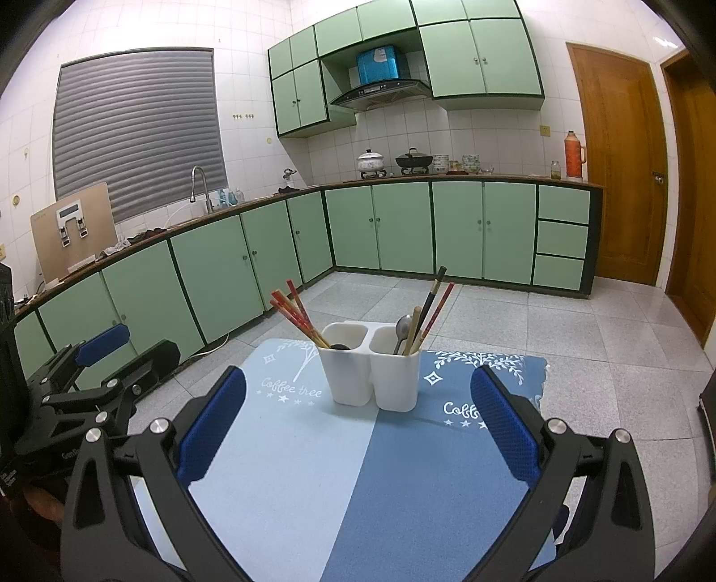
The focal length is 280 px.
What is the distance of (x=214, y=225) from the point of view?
1409 mm

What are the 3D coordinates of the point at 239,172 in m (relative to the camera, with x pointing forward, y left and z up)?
(2.043, 1.035, 1.036)

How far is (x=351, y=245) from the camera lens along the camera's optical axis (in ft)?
7.55

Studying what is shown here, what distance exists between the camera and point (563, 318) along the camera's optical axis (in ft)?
4.33

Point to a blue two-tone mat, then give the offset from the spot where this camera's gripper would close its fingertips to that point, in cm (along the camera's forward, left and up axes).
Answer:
[339, 469], offset (18.8, 2.8, -20.4)

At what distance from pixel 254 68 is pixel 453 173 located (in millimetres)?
2147

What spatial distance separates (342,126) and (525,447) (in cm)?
281.0

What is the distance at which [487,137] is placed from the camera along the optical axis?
177.9 centimetres

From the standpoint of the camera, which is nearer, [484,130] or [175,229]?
[175,229]

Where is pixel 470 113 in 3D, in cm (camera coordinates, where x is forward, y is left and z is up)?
(175.3, -90.1, 145.9)

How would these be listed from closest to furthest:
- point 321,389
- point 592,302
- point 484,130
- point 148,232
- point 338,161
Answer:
1. point 321,389
2. point 148,232
3. point 592,302
4. point 484,130
5. point 338,161

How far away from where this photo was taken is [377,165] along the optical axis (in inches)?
82.43

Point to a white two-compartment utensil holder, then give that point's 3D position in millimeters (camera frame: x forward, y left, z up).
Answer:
(373, 371), at (376, -20, -111)

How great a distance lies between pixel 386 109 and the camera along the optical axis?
208.9 centimetres

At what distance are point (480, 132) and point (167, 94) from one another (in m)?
2.52

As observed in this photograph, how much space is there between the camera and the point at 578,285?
1422 mm

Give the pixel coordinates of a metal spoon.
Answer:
(402,329)

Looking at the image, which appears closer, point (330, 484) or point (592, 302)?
point (330, 484)

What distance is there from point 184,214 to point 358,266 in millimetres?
1507

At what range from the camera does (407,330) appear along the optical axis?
0.40 metres
